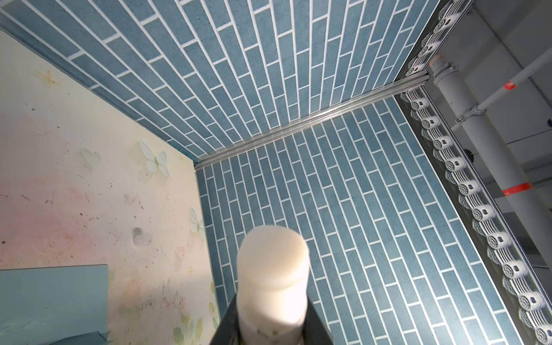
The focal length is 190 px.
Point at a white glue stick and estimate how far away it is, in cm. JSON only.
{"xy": [273, 277], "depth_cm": 5.3}
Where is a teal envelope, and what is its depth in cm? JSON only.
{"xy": [54, 298], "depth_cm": 26.3}
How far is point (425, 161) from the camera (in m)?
0.670
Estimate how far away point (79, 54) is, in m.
0.376
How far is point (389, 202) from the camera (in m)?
0.665
